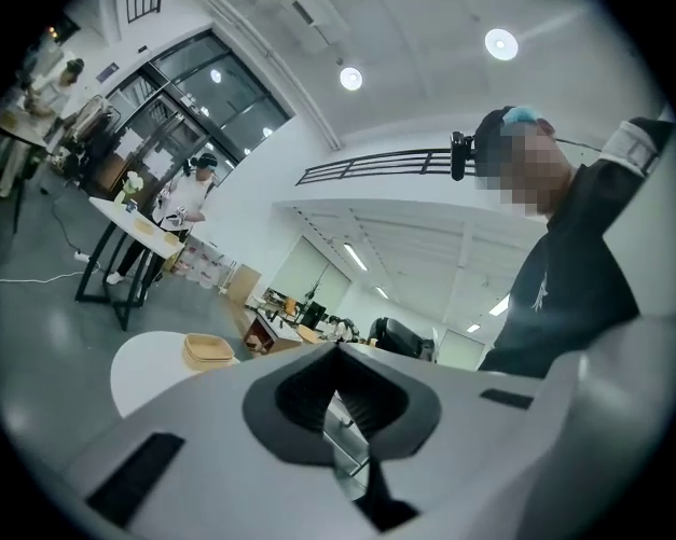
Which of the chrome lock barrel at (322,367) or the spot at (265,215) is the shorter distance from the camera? I'd need a view that shows the chrome lock barrel, and this one doesn't.
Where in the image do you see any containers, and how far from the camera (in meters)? (207,349), 0.46 meters
